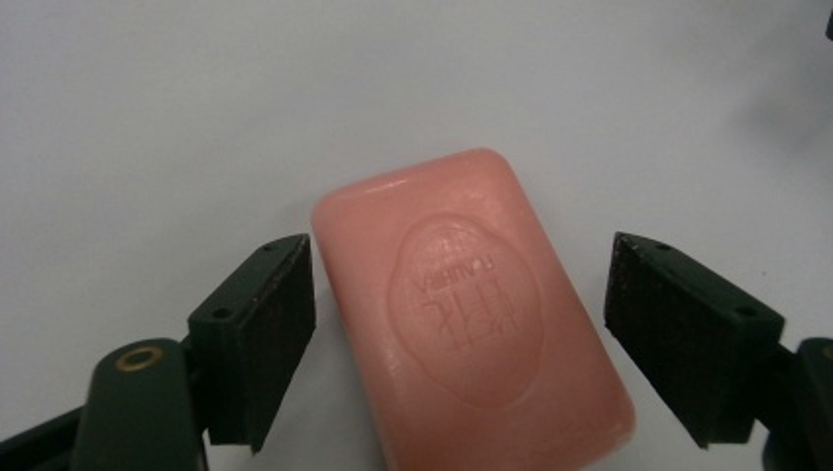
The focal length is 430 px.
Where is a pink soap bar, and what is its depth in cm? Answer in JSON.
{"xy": [496, 391], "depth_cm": 8.6}
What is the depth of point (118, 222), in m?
0.125
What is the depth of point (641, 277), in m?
0.084
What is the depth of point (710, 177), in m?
0.139
